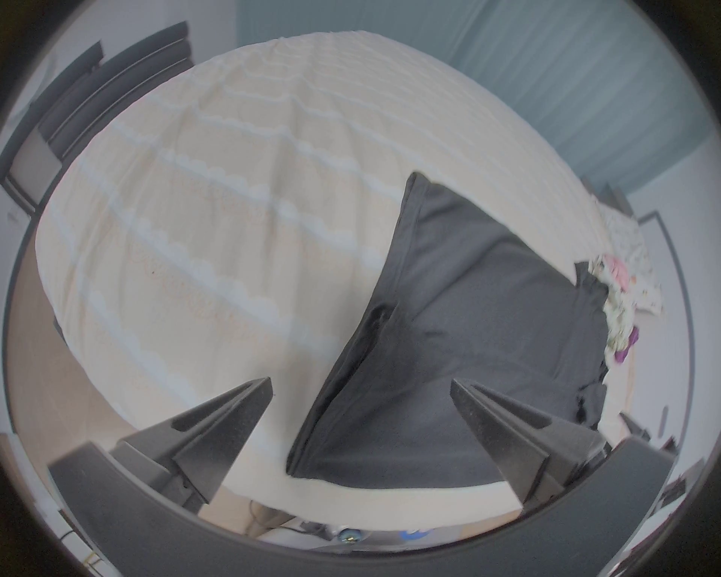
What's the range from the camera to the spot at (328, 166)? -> Roughly 17.0 centimetres.
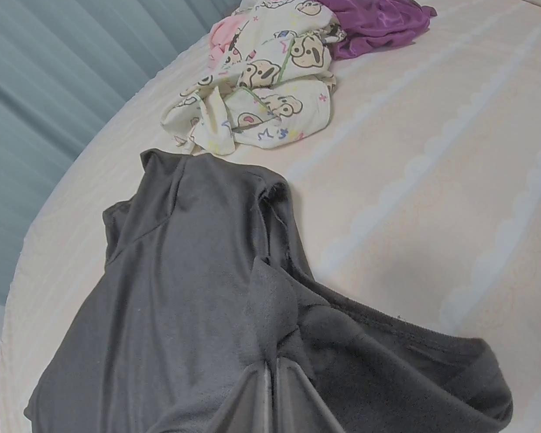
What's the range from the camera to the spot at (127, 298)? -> Roughly 20.0 centimetres.
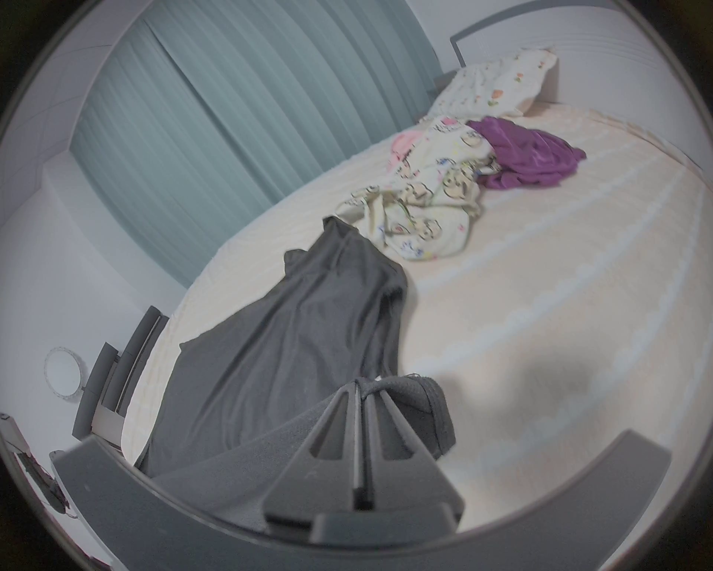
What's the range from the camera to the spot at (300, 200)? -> Roughly 79.1 centimetres.
